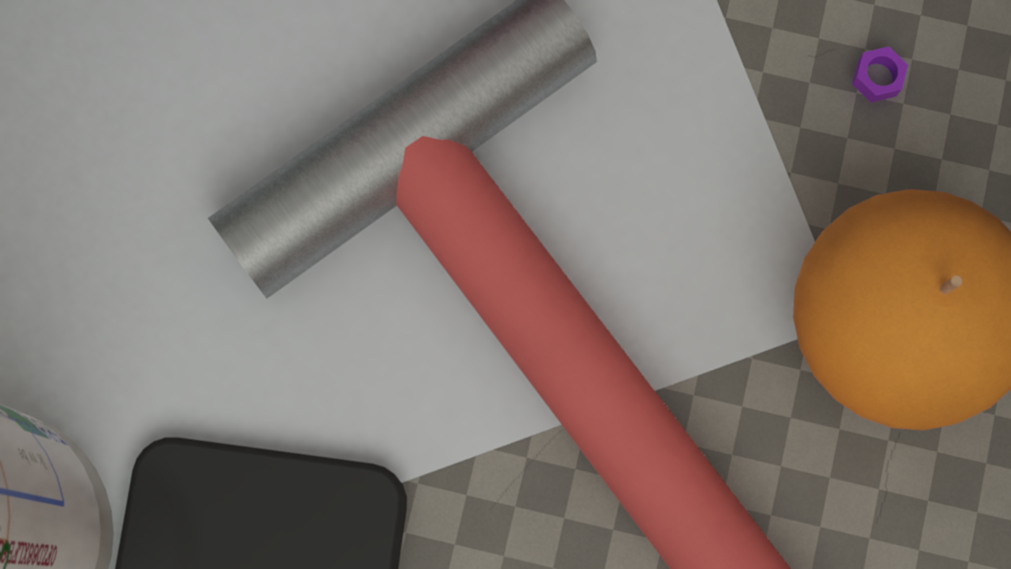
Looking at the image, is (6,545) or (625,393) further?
(625,393)

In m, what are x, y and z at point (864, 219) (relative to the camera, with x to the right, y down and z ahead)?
(0.089, -0.016, 0.403)

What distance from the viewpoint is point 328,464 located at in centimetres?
42.7

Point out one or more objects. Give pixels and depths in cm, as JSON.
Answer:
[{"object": "nut", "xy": [887, 61], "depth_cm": 45.4}]

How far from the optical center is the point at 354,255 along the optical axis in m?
0.446

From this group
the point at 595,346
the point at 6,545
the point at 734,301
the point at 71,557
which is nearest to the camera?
the point at 6,545

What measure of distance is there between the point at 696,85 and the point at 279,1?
0.120 metres

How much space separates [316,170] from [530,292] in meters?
0.064

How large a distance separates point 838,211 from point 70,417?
0.711ft

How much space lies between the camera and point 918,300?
0.388 metres

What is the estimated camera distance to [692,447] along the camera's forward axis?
0.417 meters

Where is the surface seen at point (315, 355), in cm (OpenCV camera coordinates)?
(-5.1, 1.9, 44.1)

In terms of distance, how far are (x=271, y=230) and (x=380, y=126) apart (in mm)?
40

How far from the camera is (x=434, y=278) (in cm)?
44.5

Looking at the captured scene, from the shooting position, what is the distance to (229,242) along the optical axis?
0.420m

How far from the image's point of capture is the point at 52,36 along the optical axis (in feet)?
1.501

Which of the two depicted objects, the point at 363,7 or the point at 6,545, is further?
the point at 363,7

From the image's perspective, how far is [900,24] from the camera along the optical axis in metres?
0.460
